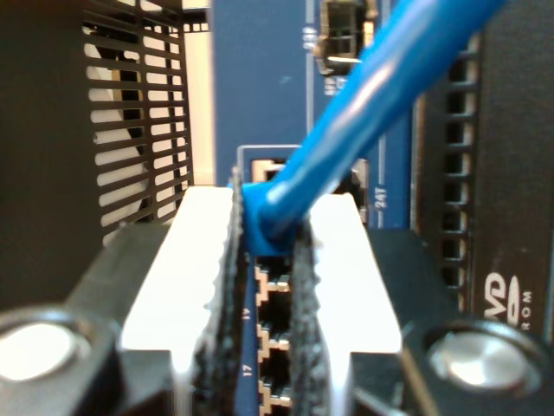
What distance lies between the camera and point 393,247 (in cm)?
8.7

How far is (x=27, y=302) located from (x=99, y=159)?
0.11 metres

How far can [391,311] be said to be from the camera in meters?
0.07

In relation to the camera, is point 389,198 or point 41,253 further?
point 41,253

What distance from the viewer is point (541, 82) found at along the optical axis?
0.305 ft

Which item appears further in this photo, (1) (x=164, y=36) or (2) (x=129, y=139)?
(1) (x=164, y=36)

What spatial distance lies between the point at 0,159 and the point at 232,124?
20.5 centimetres

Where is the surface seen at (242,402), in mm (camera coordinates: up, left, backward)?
(-48, 10, -130)

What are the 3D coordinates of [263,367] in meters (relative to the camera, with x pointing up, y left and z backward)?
(-0.039, 0.005, -0.127)

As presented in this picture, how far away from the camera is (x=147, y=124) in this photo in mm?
434

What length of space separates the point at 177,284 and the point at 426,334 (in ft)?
0.12

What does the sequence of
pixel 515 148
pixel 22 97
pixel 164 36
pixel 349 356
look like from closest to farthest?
1. pixel 349 356
2. pixel 515 148
3. pixel 22 97
4. pixel 164 36

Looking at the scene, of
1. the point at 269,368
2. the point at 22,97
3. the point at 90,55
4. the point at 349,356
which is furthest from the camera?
the point at 90,55

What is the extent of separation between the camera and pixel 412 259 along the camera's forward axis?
0.274ft

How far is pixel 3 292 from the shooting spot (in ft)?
0.91

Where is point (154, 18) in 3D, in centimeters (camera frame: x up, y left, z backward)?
(16.2, 11.1, -46.0)

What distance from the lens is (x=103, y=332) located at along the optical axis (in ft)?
0.20

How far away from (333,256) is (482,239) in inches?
1.35

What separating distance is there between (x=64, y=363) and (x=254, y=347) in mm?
75

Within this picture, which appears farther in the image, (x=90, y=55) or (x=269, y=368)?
(x=90, y=55)

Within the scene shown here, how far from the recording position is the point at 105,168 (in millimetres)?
369

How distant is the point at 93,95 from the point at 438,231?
11.96 inches

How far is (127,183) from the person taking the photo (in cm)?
40.2
